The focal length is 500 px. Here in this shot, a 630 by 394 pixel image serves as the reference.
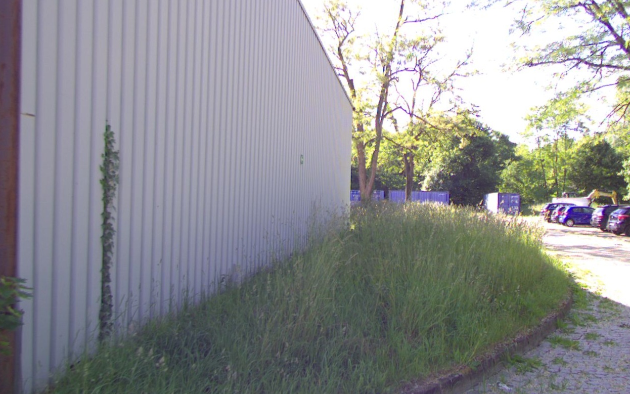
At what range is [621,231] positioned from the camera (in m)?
28.0

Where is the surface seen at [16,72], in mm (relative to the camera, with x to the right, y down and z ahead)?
(-1828, -733, 3130)

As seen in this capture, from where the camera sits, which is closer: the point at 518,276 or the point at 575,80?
the point at 518,276

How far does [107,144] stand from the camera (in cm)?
400

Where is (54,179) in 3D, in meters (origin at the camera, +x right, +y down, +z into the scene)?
(-1.78, -0.11, 3.49)

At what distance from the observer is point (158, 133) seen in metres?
4.80

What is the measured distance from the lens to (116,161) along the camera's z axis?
412 centimetres

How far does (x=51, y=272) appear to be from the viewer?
343 cm

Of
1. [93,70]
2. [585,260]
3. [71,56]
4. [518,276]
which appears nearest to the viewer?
[71,56]

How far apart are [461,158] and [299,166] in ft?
210

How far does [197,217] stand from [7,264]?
8.47 feet

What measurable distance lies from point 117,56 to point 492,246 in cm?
526

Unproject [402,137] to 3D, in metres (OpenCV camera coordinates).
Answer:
(5.13, -3.35, 29.13)

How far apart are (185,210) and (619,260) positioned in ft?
43.3

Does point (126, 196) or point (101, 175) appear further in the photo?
point (126, 196)

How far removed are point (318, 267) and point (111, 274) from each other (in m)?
2.22

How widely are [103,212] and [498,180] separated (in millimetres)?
75196

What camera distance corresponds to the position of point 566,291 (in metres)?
8.02

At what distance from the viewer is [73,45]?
11.9 ft

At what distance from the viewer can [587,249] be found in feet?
56.8

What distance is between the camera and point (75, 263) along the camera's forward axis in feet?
12.2

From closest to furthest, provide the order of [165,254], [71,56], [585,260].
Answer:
1. [71,56]
2. [165,254]
3. [585,260]

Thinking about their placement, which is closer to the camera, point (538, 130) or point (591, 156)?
point (591, 156)
